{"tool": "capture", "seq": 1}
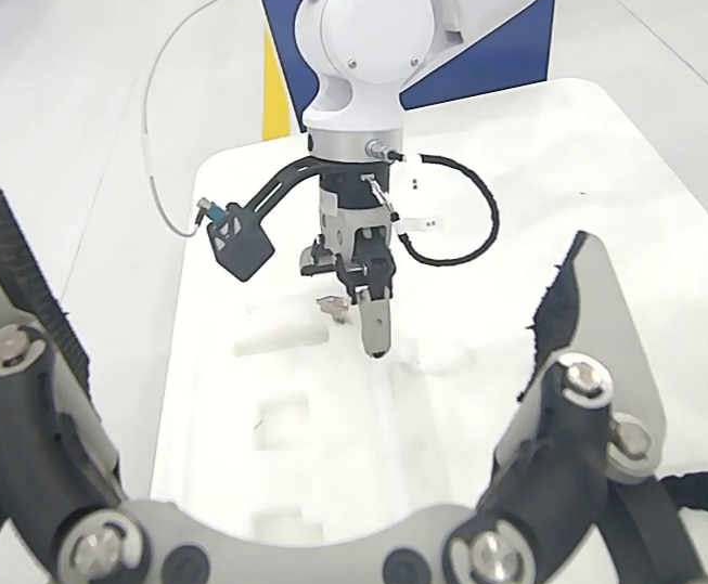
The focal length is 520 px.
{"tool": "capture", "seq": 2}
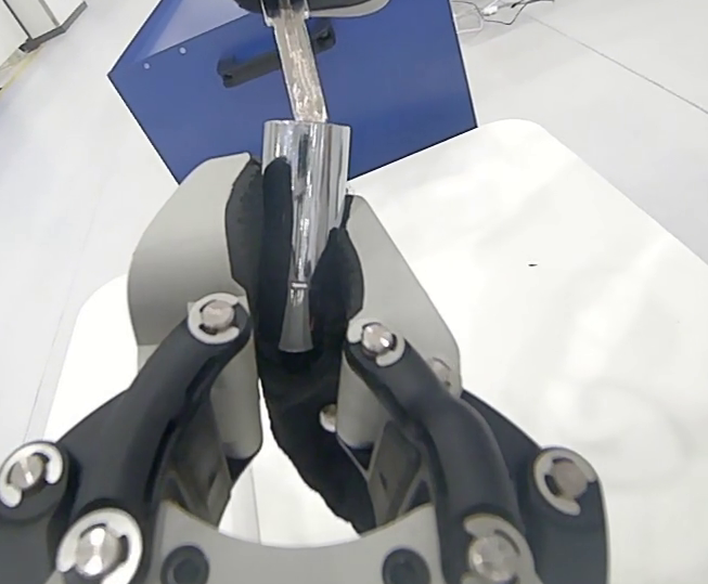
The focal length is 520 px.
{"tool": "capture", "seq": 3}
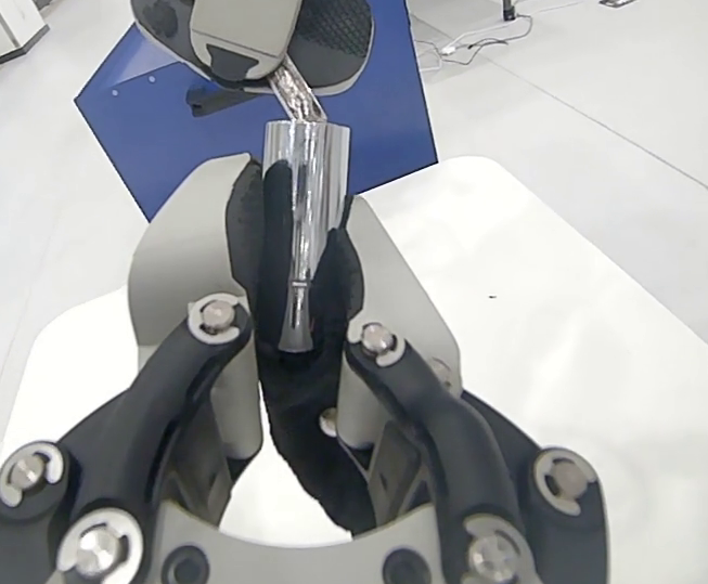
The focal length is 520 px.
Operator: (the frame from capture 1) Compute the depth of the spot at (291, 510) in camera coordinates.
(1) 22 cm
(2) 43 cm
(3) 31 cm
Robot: (2) 43 cm
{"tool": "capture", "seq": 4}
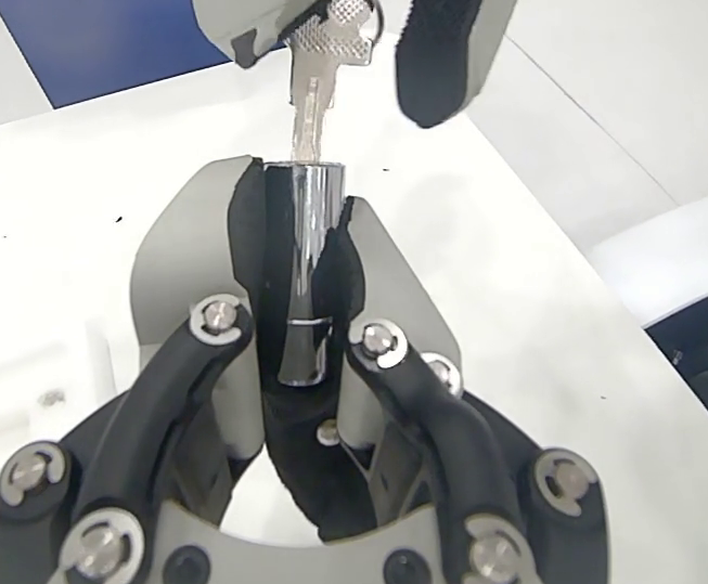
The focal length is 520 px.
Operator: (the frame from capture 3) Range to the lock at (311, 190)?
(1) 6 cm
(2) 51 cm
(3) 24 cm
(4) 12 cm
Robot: (4) 12 cm
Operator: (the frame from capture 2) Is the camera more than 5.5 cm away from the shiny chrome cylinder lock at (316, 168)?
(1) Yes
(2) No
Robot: (1) Yes
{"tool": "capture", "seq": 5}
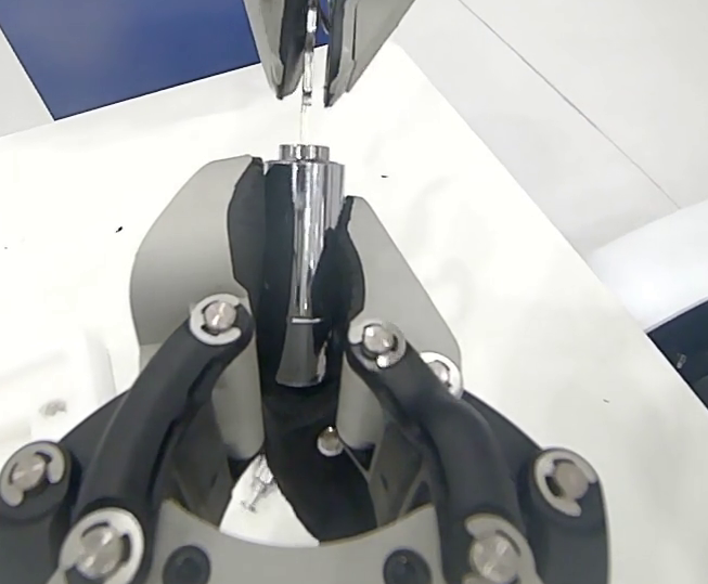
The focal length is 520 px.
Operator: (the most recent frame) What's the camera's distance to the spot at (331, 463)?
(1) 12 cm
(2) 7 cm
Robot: (1) 12 cm
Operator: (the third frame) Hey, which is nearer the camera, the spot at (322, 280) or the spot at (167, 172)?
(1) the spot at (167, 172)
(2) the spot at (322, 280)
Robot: (2) the spot at (322, 280)
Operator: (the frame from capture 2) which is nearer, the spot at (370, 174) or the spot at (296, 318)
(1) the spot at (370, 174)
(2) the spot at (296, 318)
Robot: (2) the spot at (296, 318)
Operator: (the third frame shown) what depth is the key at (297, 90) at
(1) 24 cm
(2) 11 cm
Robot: (2) 11 cm
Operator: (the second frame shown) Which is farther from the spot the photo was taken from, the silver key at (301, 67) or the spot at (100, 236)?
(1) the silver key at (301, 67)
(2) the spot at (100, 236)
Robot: (2) the spot at (100, 236)
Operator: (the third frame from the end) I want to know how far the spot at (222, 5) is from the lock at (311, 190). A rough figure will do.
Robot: 4 cm.
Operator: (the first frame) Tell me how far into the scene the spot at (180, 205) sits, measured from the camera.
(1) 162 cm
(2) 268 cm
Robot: (1) 162 cm
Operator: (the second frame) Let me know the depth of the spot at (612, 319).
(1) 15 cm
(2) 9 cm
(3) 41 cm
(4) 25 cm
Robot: (3) 41 cm
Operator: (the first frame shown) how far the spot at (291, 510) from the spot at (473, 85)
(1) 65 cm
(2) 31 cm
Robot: (1) 65 cm
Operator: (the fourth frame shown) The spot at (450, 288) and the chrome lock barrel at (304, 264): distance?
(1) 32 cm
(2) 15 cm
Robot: (1) 32 cm
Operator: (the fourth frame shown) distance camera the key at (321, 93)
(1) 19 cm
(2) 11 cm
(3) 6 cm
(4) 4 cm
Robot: (2) 11 cm
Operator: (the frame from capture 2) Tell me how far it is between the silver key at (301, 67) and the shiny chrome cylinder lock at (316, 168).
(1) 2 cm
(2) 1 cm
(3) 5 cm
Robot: (1) 2 cm
